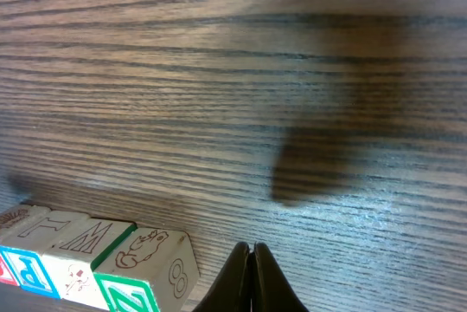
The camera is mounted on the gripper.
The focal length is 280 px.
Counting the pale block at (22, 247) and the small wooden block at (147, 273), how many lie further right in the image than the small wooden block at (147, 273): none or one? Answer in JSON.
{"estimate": "none"}
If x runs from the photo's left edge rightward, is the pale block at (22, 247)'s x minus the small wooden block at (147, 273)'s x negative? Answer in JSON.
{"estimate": "yes"}
